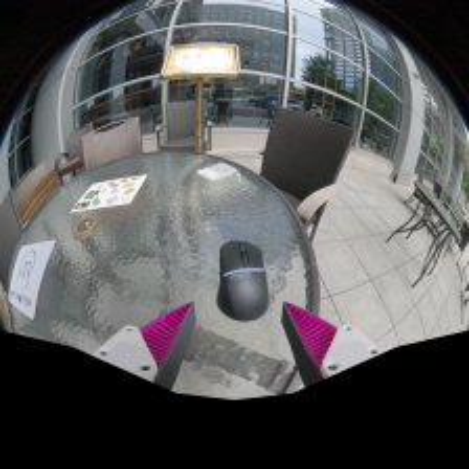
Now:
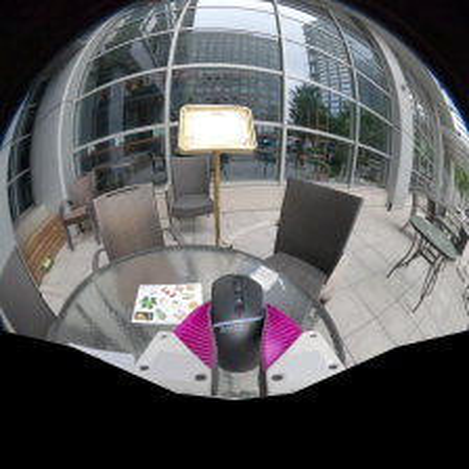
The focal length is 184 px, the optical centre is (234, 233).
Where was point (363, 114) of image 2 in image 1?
[372, 84]
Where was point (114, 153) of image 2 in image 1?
[113, 107]
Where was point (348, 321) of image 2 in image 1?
[340, 277]
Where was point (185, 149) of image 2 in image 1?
[166, 76]
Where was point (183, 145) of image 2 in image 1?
[165, 72]
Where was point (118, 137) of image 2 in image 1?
[117, 89]
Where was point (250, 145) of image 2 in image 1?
[233, 71]
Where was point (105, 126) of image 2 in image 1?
[105, 82]
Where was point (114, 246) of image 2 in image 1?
hidden
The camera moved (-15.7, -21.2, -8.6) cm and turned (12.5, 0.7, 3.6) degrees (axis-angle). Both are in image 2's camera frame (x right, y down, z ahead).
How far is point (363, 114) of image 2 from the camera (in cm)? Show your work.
In image 1: (372, 84)
Lens distortion: too large to triangulate
Estimated depth ≈ 249.6 cm
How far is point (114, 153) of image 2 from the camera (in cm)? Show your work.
In image 1: (113, 107)
Lens distortion: too large to triangulate
Estimated depth ≈ 228.6 cm
